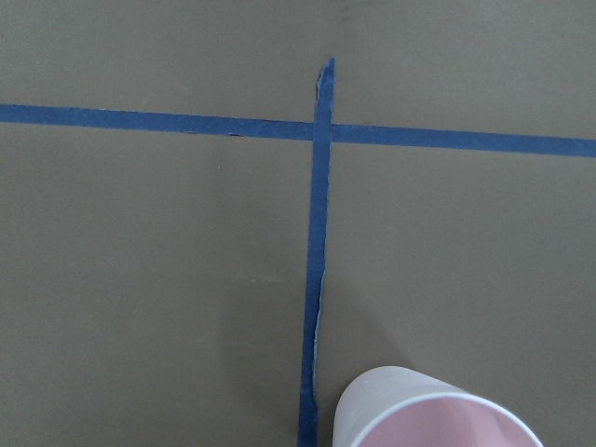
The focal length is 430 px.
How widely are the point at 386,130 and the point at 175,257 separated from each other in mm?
132

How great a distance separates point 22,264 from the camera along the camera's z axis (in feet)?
0.741

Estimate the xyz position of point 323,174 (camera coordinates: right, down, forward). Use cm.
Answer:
(1.4, -2.8, 23.3)

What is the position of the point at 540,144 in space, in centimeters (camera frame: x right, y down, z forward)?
(13.3, -4.5, 23.8)

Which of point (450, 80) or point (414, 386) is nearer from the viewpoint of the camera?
point (414, 386)

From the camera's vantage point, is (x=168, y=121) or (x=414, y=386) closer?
(x=414, y=386)

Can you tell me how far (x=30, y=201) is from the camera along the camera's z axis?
0.750 feet

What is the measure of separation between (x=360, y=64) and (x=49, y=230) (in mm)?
189

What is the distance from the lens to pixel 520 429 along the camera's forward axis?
0.163m

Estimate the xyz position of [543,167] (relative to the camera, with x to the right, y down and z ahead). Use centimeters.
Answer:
(13.4, -3.2, 23.7)

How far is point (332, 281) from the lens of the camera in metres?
0.229

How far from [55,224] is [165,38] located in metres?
0.117

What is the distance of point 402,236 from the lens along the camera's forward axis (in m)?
0.232

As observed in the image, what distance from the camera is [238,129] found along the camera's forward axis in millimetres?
235

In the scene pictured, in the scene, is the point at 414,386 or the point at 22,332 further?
the point at 22,332

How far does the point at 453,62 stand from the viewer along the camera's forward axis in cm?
24.1

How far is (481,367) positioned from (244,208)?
0.150 meters

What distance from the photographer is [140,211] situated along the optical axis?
0.229 meters

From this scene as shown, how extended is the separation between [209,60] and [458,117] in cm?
14.0

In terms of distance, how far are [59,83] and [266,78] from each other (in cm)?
11.3

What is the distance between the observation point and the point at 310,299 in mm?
228
